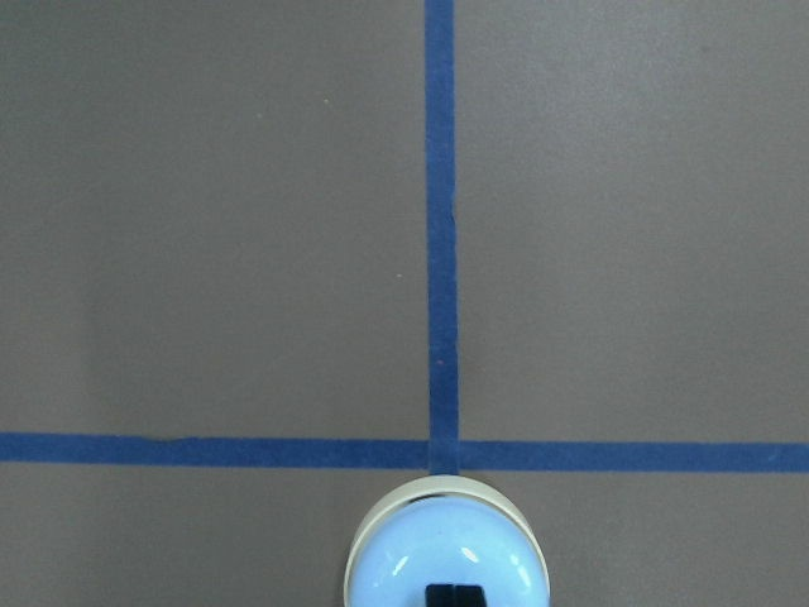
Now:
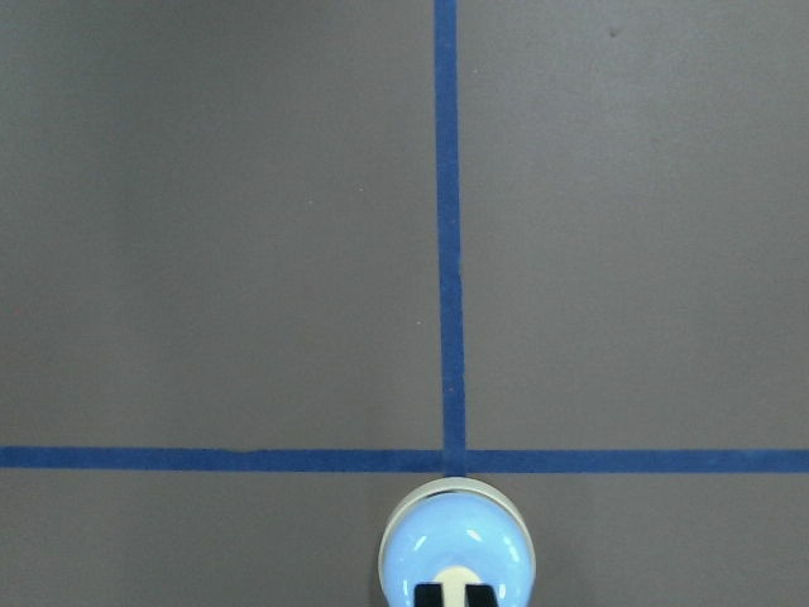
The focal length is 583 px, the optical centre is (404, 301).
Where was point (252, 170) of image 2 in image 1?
[185, 74]
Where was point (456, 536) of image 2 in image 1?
[448, 556]
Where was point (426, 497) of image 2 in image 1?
[408, 502]
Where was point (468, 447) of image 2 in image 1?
[461, 436]
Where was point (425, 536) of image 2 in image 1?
[407, 557]
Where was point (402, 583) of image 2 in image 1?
out of view
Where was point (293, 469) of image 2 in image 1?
[234, 464]
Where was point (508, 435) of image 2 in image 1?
[513, 421]
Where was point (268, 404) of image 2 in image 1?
[202, 379]
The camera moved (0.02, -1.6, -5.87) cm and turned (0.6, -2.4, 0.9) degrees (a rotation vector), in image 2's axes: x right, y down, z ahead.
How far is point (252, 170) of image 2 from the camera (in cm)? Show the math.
Match in image 1: (185, 74)
Lens distortion: small
With the camera's turn undone = (185, 74) rotated by (-0.6, 2.4, -0.9) degrees = (210, 87)
Shift in y = 87 - 170 = -83 px
Pixels from centre = 87 - 301 = -214 px
Depth = (focal length * move down - pixels from centre * move ahead) / shift = (583 * (-1.6) - (-214) * (-5.87)) / (-83) = (-932.8 - 1256.18) / (-83) = -2188.98 / (-83) = 26.4 cm
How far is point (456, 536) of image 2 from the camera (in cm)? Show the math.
Match in image 1: (448, 556)
Lens distortion: small
With the camera's turn undone = (448, 556) rotated by (-0.6, 2.4, -0.9) degrees = (477, 563)
Shift in y = 563 - 536 = 27 px
Pixels from centre = 563 - 301 = 262 px
Depth = (focal length * move down - pixels from centre * move ahead) / shift = (583 * (-1.6) - 262 * (-5.87)) / 27 = (-932.8 - (-1537.94)) / 27 = 605.14 / 27 = 22.4 cm
